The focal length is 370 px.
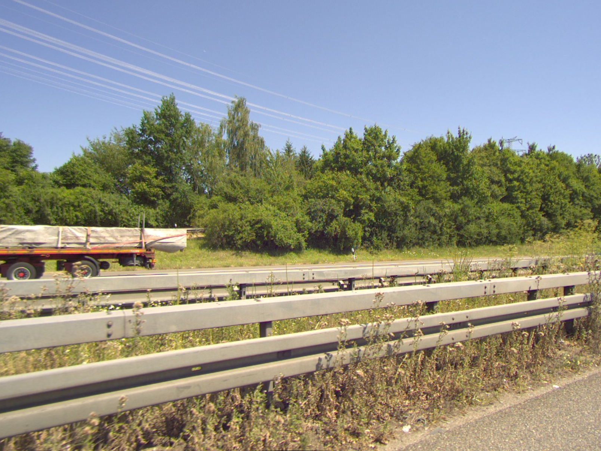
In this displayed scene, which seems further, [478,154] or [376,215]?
[478,154]

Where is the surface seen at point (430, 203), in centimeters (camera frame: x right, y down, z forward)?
(1336, -214, 3825)

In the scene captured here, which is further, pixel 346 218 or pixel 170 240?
pixel 346 218

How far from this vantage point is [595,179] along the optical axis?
231ft

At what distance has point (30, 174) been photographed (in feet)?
119

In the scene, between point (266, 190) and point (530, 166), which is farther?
point (530, 166)

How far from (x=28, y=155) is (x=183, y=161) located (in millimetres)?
17398

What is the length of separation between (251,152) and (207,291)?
157 feet

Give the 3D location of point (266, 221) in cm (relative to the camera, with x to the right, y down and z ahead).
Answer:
(-265, -32, 2832)

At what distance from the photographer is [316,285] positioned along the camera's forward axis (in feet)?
18.6

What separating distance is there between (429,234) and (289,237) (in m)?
17.6

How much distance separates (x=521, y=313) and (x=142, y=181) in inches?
1645

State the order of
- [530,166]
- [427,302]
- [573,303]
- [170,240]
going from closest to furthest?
1. [427,302]
2. [573,303]
3. [170,240]
4. [530,166]

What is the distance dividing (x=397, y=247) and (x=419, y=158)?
10939mm

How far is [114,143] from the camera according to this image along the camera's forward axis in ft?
145

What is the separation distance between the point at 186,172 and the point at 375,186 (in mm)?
28836

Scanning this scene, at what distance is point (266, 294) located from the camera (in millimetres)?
5259

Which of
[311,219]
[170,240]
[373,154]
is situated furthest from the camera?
[373,154]

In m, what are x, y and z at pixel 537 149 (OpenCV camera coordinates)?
(40.91, -12.59, 64.47)

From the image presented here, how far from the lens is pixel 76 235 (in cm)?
1336

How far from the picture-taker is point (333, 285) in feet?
21.5

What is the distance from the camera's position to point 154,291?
16.4ft

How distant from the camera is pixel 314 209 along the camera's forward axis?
3133cm
